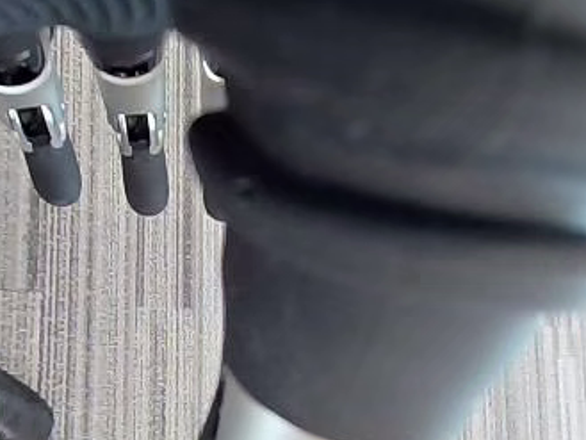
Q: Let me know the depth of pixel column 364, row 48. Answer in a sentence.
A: Pixel column 364, row 48 has a depth from the camera of 0.049 metres.
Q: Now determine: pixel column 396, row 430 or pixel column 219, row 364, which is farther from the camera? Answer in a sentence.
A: When pixel column 396, row 430 and pixel column 219, row 364 are compared by camera distance, the farther is pixel column 219, row 364.
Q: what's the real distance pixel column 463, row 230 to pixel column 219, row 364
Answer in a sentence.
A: The real-world distance between pixel column 463, row 230 and pixel column 219, row 364 is approximately 0.669 metres.
